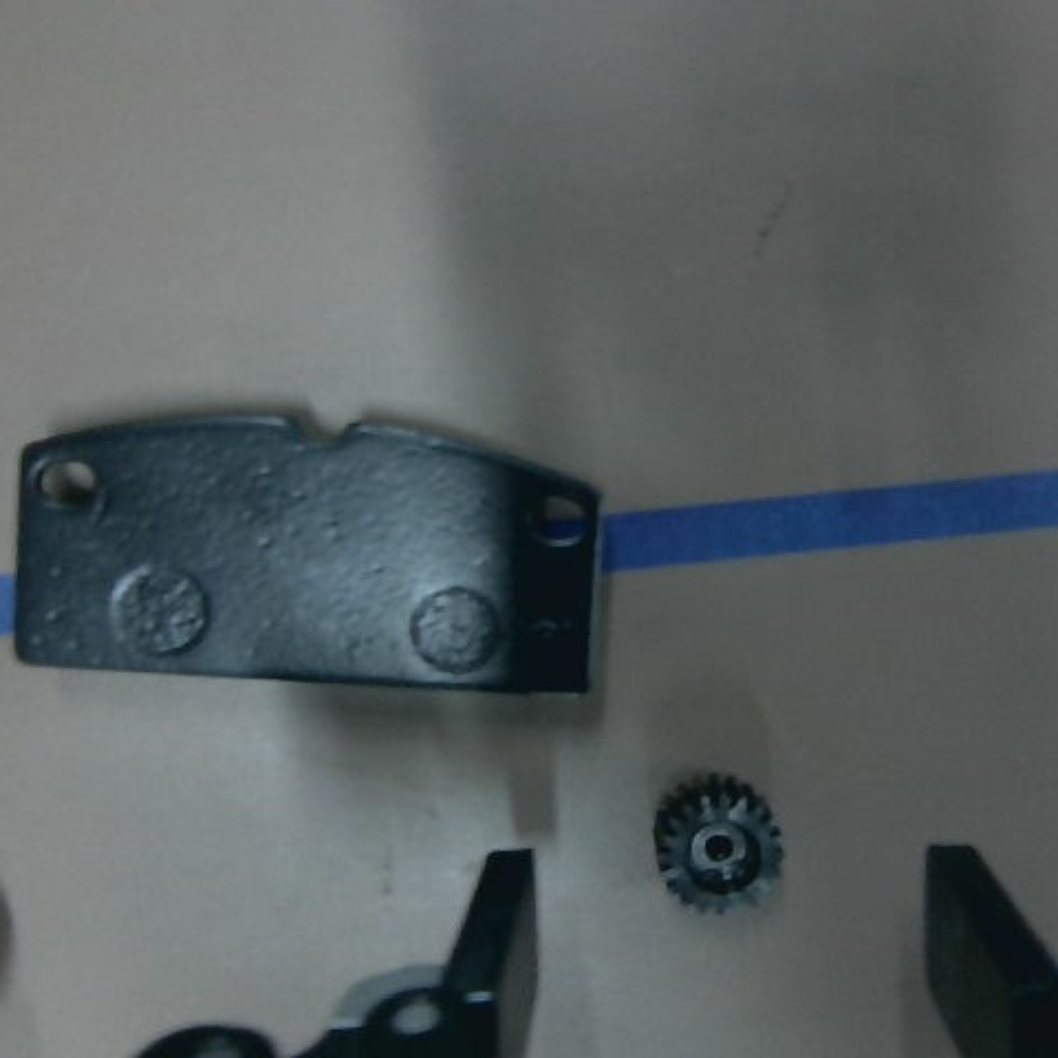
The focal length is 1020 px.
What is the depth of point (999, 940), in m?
0.124
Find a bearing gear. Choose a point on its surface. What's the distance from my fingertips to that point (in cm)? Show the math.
Where the fingertips would meet: at (728, 899), depth ≈ 16.0 cm
Bearing gear: at (715, 832), depth ≈ 17.7 cm
Forward = object depth − fingertip depth = 17.7 − 16.0 = 1.7 cm
Right of the fingertips ≈ -0.1 cm
Down from the fingertips ≈ -0.6 cm
Straight-line distance = √(forward² + right² + down²) = √(1.7² + (-0.1)² + (-0.6)²) = 1.8 cm
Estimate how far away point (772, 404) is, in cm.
17.6
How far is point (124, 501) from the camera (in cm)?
15.8
